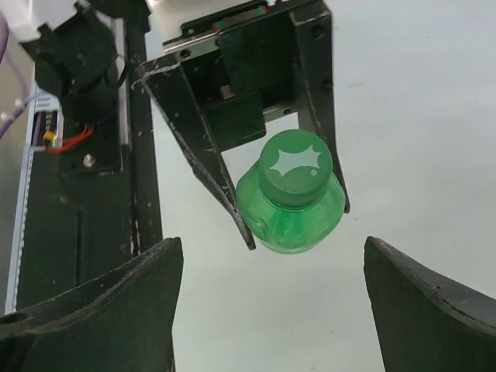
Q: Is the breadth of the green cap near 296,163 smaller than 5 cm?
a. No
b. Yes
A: b
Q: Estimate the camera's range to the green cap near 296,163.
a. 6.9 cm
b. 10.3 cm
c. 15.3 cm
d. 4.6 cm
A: c
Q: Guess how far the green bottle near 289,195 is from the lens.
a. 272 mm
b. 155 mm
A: b
